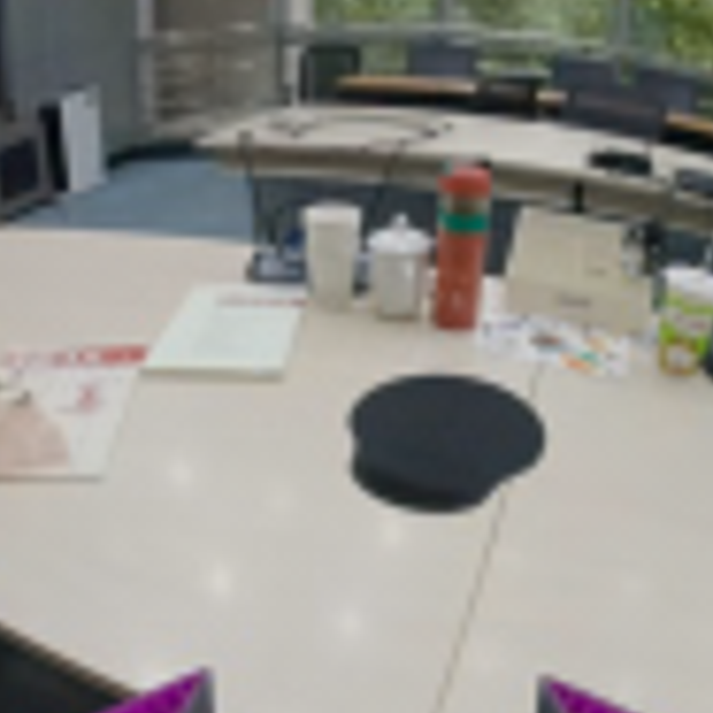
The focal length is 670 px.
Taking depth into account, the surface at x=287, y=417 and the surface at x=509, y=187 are 1.52 metres apart.
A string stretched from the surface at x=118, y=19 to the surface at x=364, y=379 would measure 5.38 metres.
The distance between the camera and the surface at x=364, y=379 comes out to 0.82 metres.
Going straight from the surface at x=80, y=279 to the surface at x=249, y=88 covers 4.82 metres.
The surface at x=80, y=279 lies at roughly 1.12 metres from the camera.
